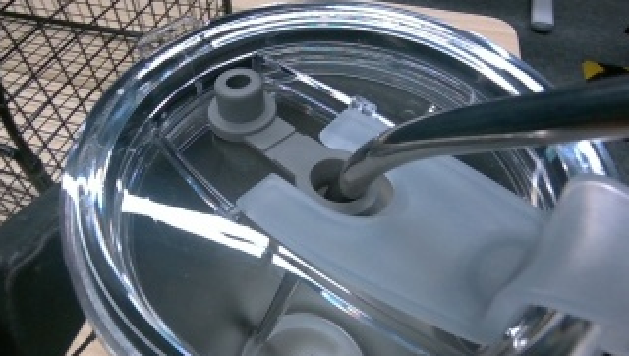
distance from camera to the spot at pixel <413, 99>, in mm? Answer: 106 mm.
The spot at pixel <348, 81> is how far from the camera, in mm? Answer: 108 mm.
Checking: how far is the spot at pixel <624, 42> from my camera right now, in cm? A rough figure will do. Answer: 151 cm.
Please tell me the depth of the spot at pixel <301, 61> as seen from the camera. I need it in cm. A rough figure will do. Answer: 11 cm.
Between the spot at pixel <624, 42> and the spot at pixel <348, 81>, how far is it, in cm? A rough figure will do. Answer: 180 cm.
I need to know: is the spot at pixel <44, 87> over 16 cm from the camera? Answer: Yes.
